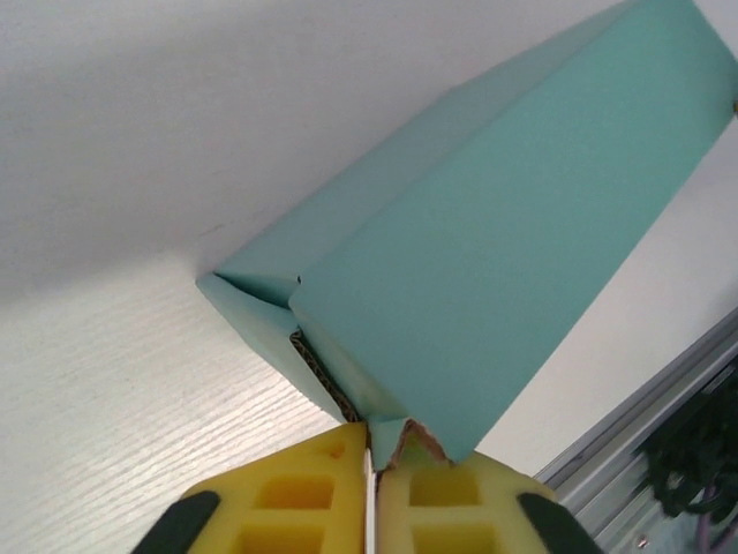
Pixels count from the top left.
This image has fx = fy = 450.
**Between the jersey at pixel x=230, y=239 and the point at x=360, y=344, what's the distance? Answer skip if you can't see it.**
skip

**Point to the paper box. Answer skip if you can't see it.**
x=484, y=254

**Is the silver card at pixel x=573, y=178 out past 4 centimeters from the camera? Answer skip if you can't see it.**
skip

